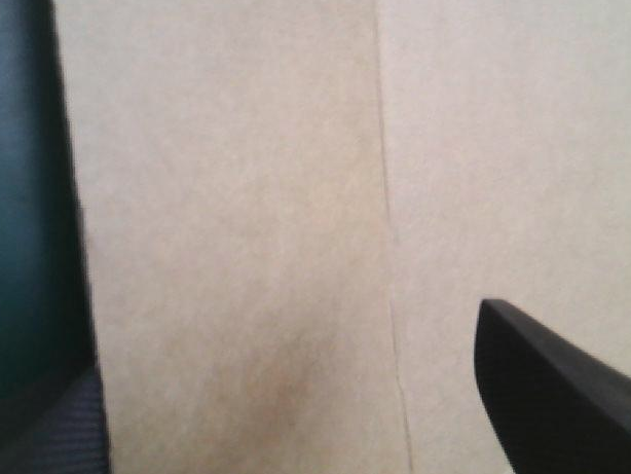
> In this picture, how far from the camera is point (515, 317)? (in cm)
10.7 cm
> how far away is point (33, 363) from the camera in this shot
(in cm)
11.6 cm
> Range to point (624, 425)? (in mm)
71 mm
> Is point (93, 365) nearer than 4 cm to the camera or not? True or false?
False
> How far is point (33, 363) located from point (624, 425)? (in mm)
114 mm
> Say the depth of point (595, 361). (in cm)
9.1 cm
